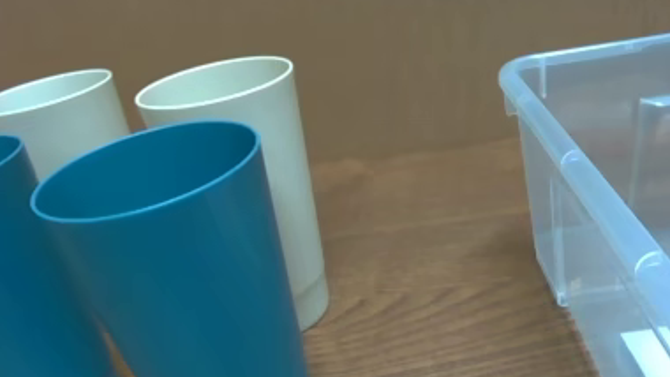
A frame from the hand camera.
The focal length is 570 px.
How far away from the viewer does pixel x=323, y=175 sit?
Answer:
Maybe 60.5 centimeters.
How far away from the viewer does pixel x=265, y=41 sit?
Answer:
Maybe 58.7 centimeters.
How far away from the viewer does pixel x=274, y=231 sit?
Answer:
Maybe 24.0 centimeters.
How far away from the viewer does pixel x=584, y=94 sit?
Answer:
Maybe 33.5 centimeters.
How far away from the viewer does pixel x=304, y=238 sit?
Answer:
Maybe 36.1 centimeters.
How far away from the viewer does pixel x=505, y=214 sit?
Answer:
Maybe 46.3 centimeters.
